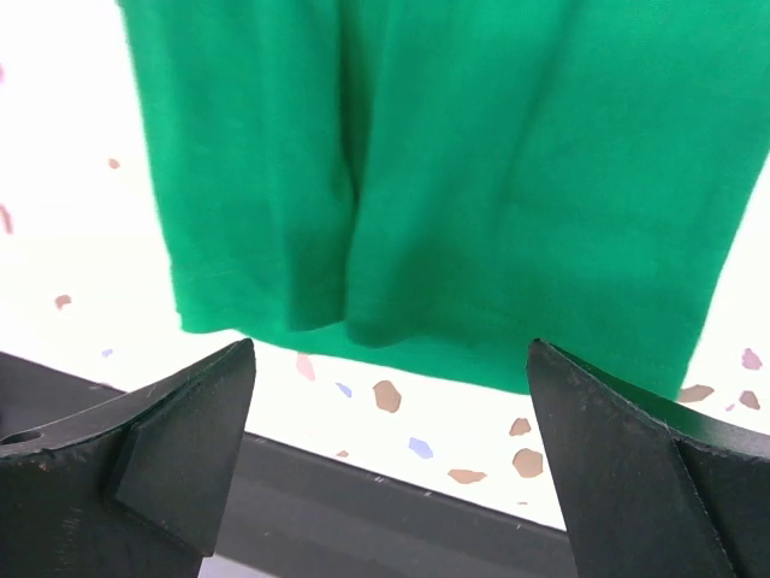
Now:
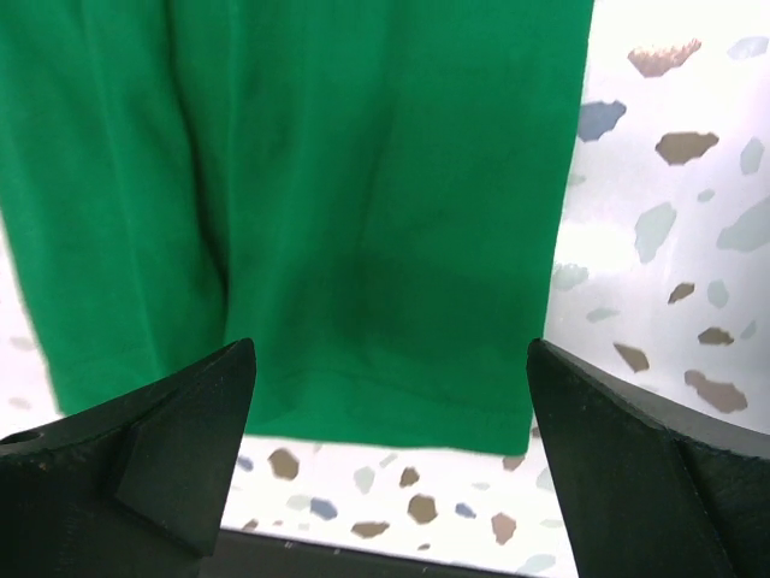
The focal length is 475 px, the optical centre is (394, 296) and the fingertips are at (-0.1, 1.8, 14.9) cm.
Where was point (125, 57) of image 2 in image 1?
out of view
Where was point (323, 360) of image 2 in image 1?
[453, 285]
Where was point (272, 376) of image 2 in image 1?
[397, 294]
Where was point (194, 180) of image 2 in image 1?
[339, 65]
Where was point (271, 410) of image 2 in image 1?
[386, 334]
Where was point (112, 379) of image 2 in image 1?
[229, 286]
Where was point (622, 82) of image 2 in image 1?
out of view
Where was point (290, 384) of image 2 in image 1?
[414, 307]
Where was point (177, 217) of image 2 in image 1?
[320, 104]
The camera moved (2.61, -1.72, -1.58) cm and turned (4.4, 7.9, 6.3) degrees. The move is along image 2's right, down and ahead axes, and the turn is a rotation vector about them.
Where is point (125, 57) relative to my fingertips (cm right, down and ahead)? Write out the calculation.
In image 1: out of view, so can't triangulate
Depth by eye ≈ 14.7 cm
Right of the camera ≈ -8.5 cm
Down from the camera ≈ -7.5 cm
From the fingertips = (right, down, depth) - fingertips = (-8.5, -7.5, 14.7) - (-0.1, 1.8, 14.9) = (-8.4, -9.3, -0.2) cm
Would the fingertips close on that exact spot? no
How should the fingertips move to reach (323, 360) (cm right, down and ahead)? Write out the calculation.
In image 1: (453, 285)
Lens distortion: small
Without the rotation = (453, 285) rotated by (-4.4, -7.9, -6.3) degrees = (388, 319)
Disparity in x = 388 - 323 = 65 px
Pixels from centre = 388 - 394 = -6 px
Depth = (focal length * move right - pixels from centre * move ahead) / disparity = (475 * 2.61 - (-6) * (-1.58)) / 65 = (1239.75 - 9.48) / 65 = 1230.27 / 65 = 18.9 cm
Right of the camera = (x - centre x) * depth / focal length = (323 - 394) * 18.9 / 475 = -2.8 cm
Down from the camera = (y - centre y) * depth / focal length = (360 - 296) * 18.9 / 475 = 2.5 cm
From the fingertips = (right, down, depth) - fingertips = (-2.8, 2.5, 18.9) - (-0.1, 1.8, 14.9) = (-2.7, 0.7, 4.0) cm
Would the fingertips close on that exact spot? no
